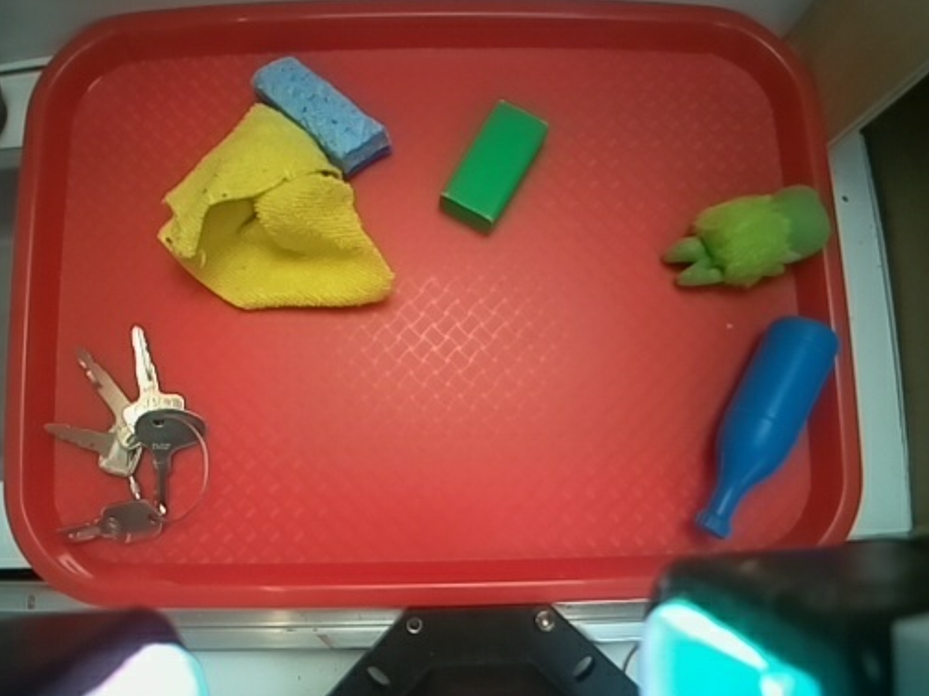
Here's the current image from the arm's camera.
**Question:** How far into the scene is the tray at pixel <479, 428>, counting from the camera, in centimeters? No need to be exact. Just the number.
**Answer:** 29

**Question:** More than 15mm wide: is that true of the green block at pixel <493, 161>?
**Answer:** yep

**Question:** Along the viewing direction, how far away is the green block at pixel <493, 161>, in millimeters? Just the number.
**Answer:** 293

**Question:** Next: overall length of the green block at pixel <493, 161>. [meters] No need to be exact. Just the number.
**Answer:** 0.07

